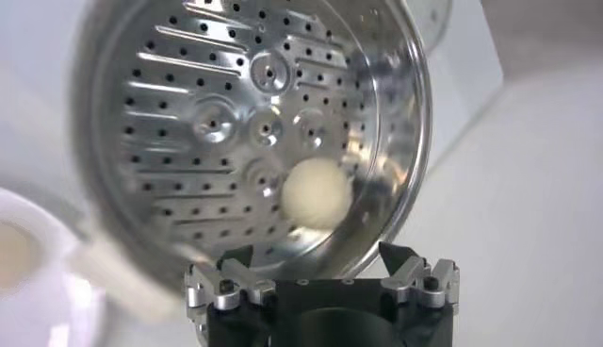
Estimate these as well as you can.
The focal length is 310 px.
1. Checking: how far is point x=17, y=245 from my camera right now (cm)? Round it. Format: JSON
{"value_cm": 33}
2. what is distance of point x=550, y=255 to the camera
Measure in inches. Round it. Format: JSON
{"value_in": 16}
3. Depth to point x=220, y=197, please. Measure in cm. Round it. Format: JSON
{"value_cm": 30}
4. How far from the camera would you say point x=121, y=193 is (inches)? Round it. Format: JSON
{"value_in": 10}
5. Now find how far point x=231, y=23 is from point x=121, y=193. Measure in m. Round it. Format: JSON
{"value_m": 0.17}
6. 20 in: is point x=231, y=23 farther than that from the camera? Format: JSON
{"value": false}
